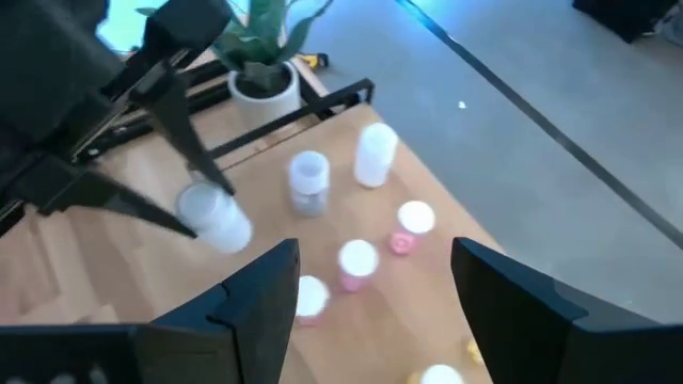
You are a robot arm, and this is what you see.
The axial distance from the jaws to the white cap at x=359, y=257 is 115 millimeters.
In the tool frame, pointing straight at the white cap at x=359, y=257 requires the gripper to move down.
